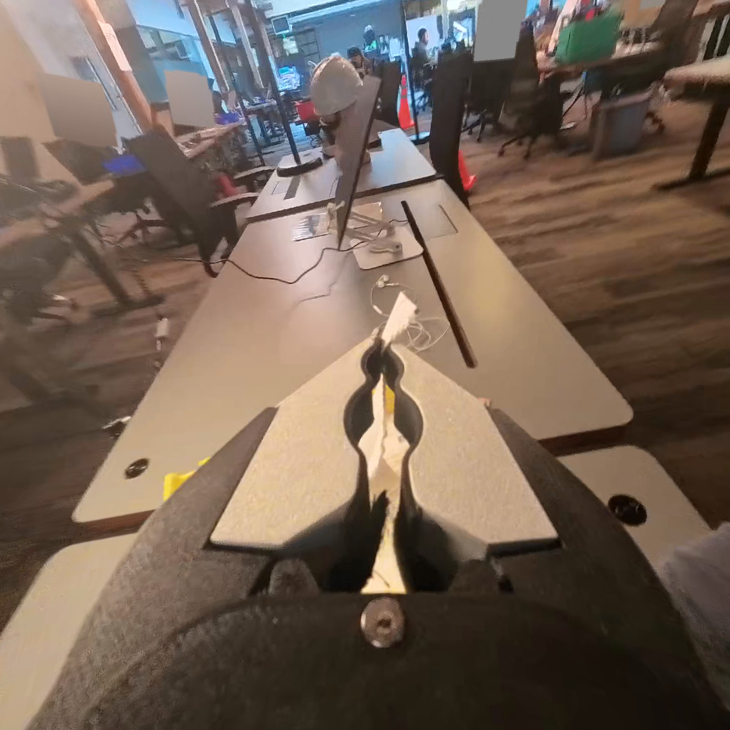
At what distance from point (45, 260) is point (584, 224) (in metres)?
3.534

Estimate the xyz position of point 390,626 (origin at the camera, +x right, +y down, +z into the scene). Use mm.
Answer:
(4, 38, 50)

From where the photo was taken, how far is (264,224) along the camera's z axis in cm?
138.9

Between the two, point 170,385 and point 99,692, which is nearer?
point 99,692

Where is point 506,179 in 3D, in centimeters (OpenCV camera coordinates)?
(131.8, -170.1, 329.7)

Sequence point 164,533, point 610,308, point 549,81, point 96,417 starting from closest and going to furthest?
point 164,533 → point 96,417 → point 610,308 → point 549,81

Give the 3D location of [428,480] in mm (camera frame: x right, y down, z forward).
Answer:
(14, 25, 74)

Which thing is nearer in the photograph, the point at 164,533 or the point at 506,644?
the point at 506,644

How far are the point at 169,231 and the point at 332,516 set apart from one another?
186.06 inches

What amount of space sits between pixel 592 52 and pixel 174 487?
431.7 centimetres

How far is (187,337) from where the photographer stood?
83.5 cm

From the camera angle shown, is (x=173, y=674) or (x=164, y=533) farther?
(x=164, y=533)

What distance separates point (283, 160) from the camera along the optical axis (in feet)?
6.988

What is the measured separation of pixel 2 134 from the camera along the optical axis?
3896mm

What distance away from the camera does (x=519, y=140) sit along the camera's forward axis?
13.711ft

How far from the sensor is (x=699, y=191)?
231.4 cm

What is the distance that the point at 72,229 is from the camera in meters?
2.128

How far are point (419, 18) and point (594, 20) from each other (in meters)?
2.933

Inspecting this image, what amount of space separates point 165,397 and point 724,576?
30.19 inches

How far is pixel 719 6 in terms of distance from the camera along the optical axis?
10.839 feet

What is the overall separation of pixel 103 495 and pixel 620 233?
2700 mm

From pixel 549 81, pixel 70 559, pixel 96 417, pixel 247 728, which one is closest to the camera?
pixel 247 728

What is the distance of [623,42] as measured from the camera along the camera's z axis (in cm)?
325.7
